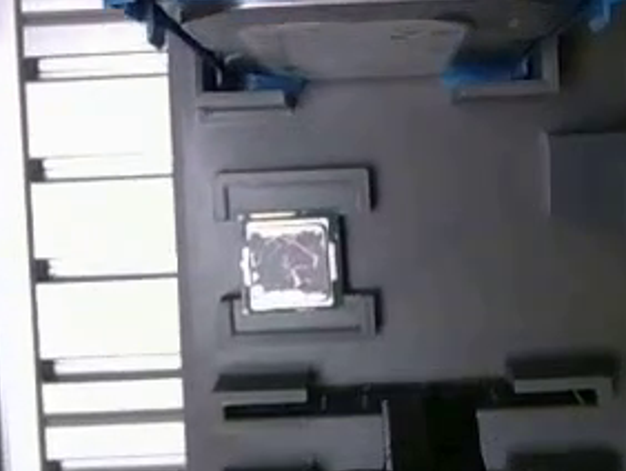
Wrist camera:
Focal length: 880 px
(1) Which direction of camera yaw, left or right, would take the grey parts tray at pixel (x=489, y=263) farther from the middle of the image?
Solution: left
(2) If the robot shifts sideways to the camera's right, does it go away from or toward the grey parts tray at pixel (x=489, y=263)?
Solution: toward
